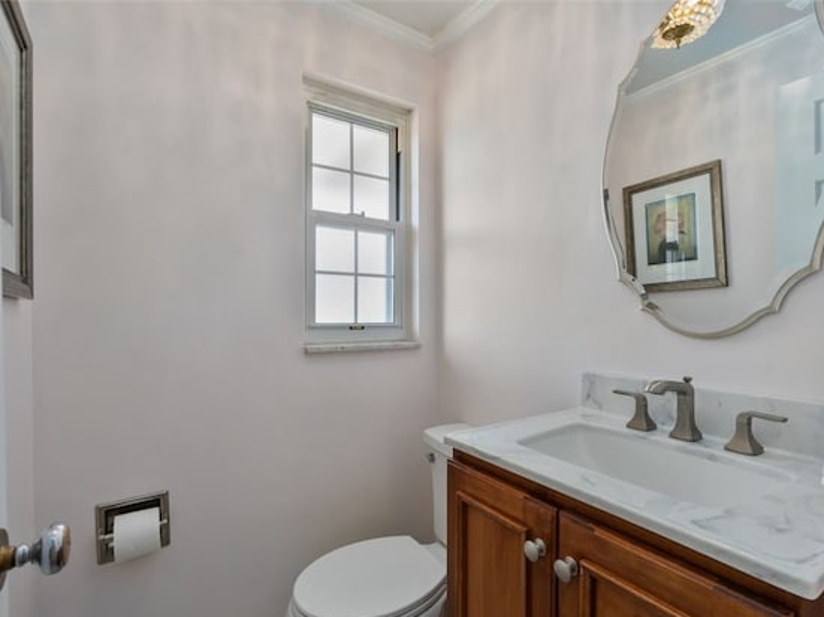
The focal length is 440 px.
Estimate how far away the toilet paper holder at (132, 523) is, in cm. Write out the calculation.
Opposite edges: (95, 536), (169, 520)
True size ≈ 23.5 cm
Size in pixels = √((169 − 95)² + (536 − 520)²) = 76 px
Depth = focal length × true size ÷ size in pixels = 440 × 23.5 ÷ 76 = 136.1 cm
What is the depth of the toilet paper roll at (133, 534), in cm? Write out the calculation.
Opposite edges: (157, 507), (115, 562)
True size ≈ 21.3 cm
Size in pixels = √((157 − 115)² + (562 − 507)²) = 69 px
Depth = focal length × true size ÷ size in pixels = 440 × 21.3 ÷ 69 = 135.8 cm
